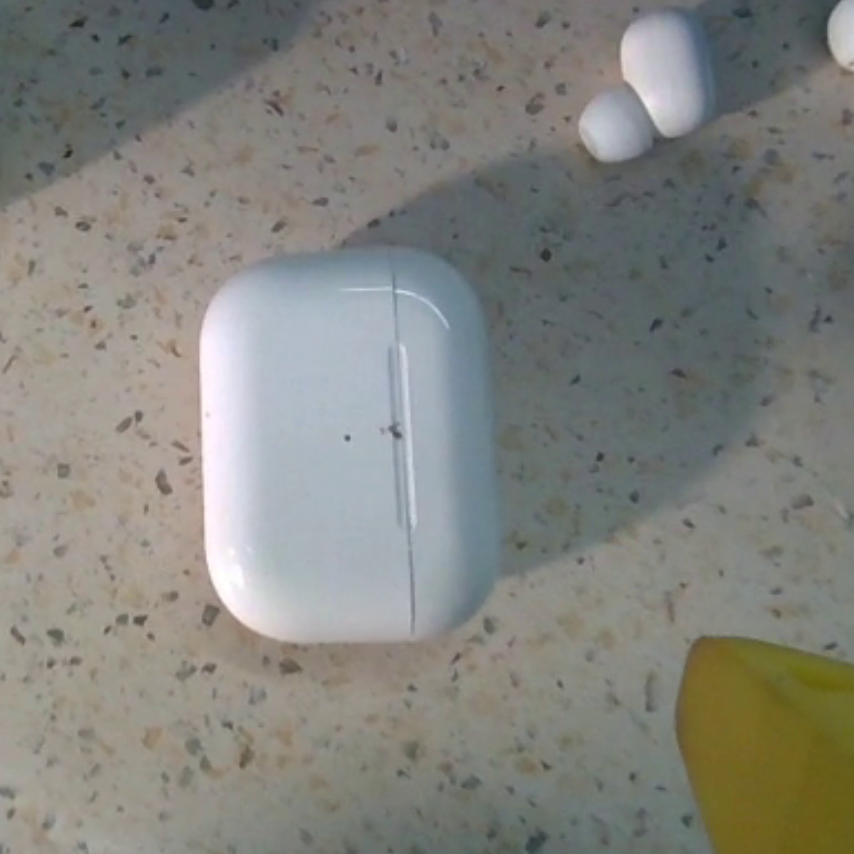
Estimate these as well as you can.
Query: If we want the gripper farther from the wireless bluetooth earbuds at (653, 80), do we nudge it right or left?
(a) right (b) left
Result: b
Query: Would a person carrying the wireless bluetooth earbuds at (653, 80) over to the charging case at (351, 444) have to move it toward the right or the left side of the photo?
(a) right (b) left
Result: b
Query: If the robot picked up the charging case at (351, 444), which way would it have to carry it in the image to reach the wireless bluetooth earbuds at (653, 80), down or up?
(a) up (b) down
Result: a
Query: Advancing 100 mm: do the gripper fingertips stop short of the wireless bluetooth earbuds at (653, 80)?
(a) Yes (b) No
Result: b
